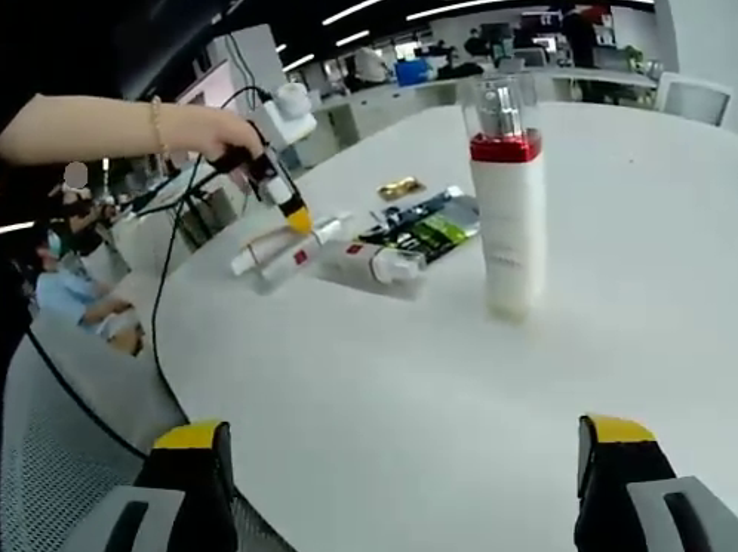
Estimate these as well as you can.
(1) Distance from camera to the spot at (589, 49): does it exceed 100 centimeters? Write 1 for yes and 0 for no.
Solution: 1
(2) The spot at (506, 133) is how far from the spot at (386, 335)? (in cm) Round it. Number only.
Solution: 17
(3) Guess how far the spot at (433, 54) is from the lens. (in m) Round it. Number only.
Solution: 4.49
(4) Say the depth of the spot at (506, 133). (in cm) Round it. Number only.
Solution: 15
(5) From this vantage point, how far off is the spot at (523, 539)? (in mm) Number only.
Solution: 101
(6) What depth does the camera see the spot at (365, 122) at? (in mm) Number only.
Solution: 2803
